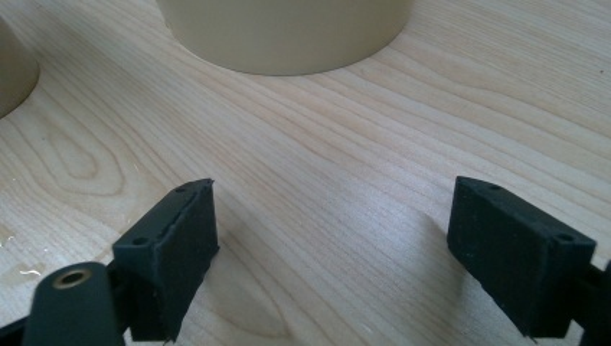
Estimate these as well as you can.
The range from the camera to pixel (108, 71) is 5.6in.
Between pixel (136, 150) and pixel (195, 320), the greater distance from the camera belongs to pixel (136, 150).
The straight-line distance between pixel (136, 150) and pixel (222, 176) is 1.5in.
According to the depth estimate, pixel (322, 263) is 3.9in from the camera.
